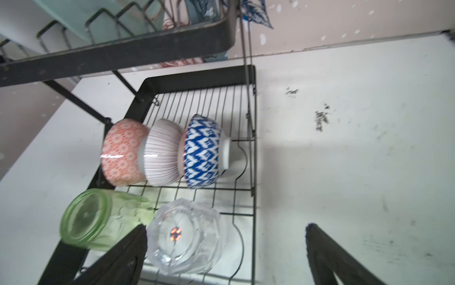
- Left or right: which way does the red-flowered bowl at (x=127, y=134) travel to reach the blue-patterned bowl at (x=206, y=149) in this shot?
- Right
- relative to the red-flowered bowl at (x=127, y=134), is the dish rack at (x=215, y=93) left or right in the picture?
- Right
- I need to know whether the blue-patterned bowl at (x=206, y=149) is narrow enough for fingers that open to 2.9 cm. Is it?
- No
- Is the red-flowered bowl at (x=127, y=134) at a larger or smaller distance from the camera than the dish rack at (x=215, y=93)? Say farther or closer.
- Closer
